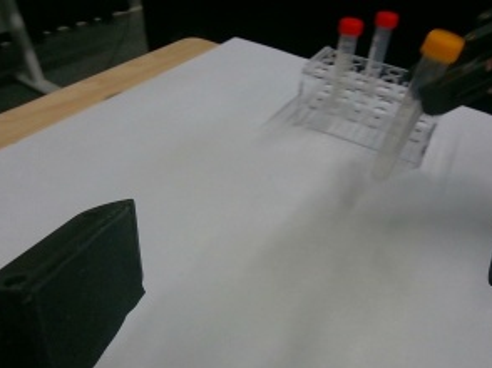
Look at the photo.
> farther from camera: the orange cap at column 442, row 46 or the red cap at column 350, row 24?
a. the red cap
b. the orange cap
a. the red cap
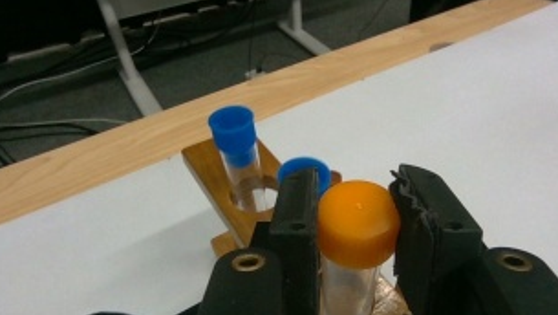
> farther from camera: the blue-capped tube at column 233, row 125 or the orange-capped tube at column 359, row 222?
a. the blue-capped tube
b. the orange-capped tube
a. the blue-capped tube
